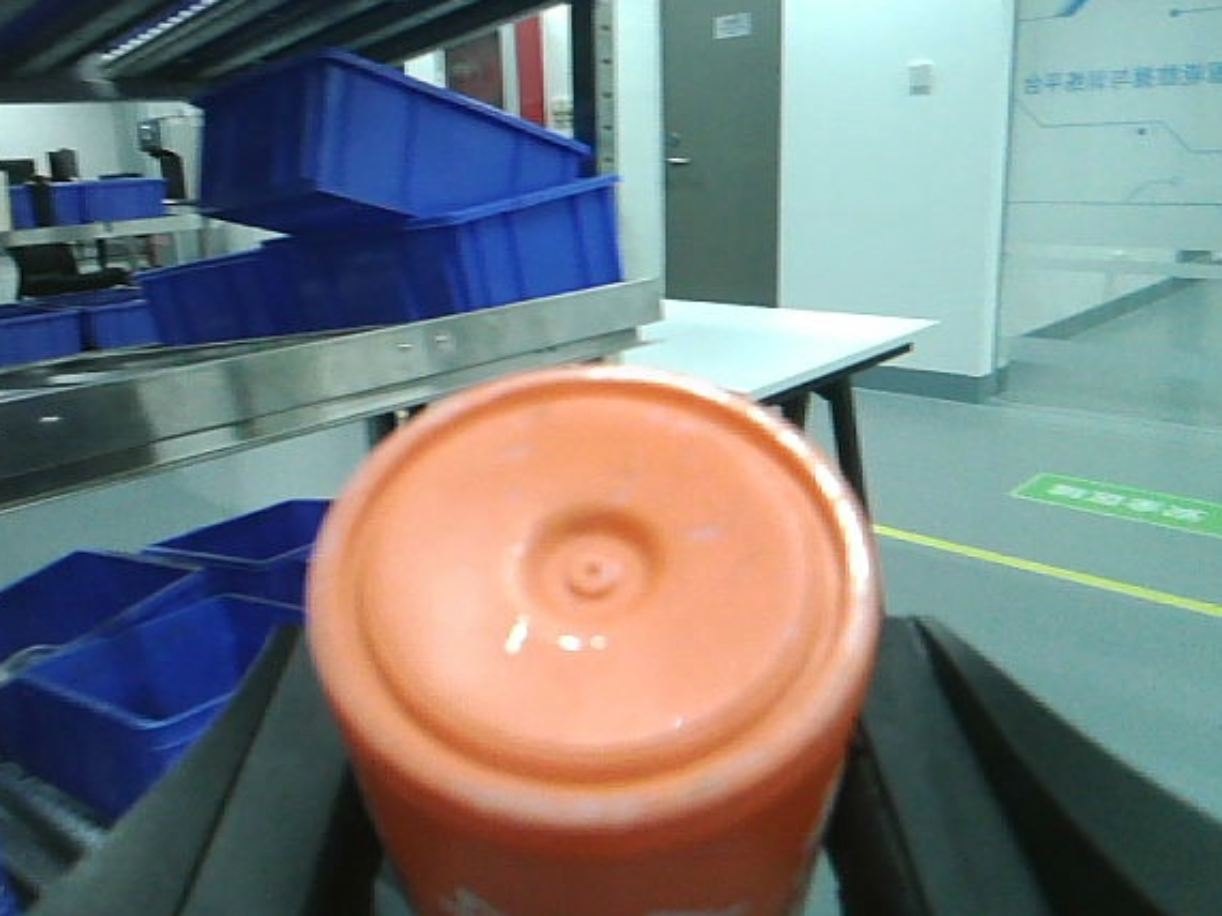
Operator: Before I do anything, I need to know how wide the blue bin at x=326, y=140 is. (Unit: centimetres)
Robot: around 16.8 cm
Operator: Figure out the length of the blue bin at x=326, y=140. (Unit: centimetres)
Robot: around 39.7 cm
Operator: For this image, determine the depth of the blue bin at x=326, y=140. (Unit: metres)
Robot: around 1.117 m
